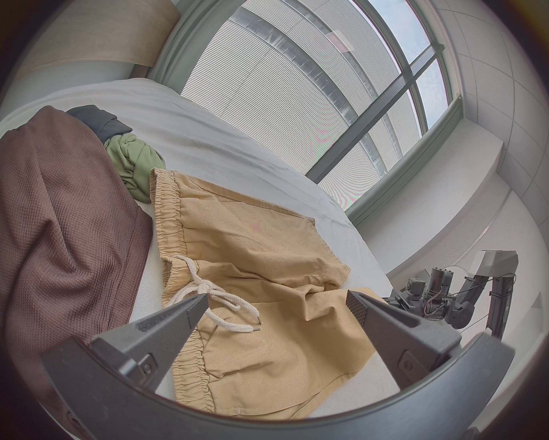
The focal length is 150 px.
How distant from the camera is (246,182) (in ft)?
1.32

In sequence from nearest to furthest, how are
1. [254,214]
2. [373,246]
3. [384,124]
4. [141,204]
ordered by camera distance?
[141,204], [254,214], [384,124], [373,246]

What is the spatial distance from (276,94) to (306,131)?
412mm

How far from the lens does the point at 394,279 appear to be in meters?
1.82

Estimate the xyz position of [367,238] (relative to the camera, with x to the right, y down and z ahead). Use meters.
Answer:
(1.254, 0.240, 1.781)

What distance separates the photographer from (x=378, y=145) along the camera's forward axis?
1.26 m

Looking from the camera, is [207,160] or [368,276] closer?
[207,160]

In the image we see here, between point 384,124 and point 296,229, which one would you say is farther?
point 384,124

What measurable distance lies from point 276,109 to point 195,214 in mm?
1196

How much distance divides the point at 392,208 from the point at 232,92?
7.037 ft

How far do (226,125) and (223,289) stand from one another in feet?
2.66

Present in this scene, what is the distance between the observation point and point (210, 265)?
14.7 cm

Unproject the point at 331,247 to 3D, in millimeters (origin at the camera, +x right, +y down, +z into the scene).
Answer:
(202, 93, 503)

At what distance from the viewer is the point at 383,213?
1.70 metres

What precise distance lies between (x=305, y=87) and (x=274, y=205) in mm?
1128

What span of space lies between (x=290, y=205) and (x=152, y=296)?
0.45 metres

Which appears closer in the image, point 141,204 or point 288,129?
point 141,204

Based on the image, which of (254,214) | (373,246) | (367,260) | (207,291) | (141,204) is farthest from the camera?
(373,246)

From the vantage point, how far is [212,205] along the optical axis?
0.559ft

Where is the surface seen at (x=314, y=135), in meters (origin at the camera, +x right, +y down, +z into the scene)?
(0.358, -0.766, 1.198)

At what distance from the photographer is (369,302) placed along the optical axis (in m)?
0.07

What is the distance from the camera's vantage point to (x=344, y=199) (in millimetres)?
1685

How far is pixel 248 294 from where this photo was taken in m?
0.17
